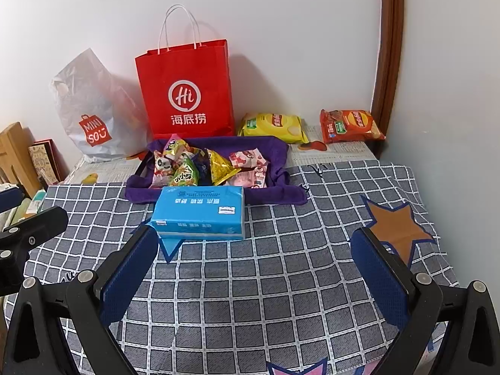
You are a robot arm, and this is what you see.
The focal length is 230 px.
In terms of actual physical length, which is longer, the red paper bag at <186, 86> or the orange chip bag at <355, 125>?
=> The red paper bag
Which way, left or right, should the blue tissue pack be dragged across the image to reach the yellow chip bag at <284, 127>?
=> Right
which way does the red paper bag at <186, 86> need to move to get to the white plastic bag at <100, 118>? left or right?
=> Left
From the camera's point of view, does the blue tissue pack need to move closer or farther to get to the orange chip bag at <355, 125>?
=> Farther
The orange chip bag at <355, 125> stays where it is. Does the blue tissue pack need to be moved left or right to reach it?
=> Right
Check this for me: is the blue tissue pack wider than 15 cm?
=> No
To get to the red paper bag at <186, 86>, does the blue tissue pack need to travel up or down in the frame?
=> Up
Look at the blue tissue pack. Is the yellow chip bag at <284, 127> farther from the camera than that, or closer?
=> Farther
